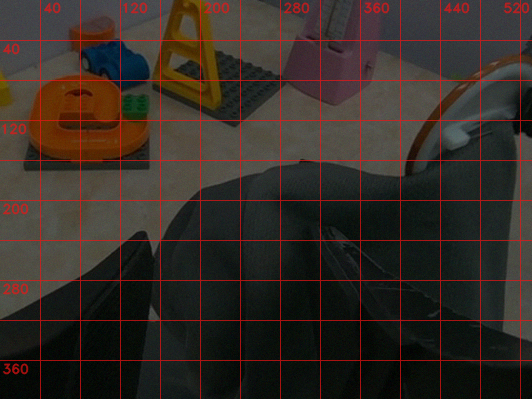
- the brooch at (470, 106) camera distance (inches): 4.9
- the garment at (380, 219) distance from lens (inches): 5.4
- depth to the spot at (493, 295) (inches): 5.8
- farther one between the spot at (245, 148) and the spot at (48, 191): spot at (245, 148)
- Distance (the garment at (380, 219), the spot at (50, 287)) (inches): 14.3
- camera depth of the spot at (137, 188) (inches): 20.6
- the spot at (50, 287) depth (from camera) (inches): 16.7
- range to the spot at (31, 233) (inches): 18.2
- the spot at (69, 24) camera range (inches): 26.8
